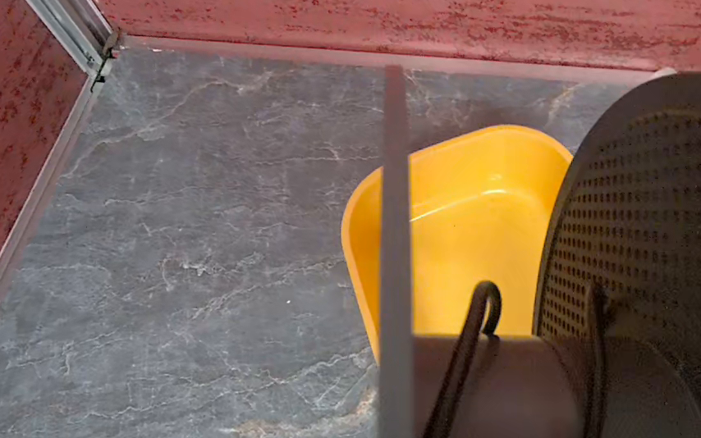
depth of pixel (662, 84): 0.118 metres.
camera-to-pixel (422, 262) distance: 0.411 metres.
pixel (480, 341) depth value: 0.122 metres.
pixel (530, 143) camera distance: 0.373 metres.
depth at pixel (310, 91): 0.504 metres.
distance from camera to pixel (332, 54): 0.521 metres.
range to pixel (78, 369): 0.429 metres.
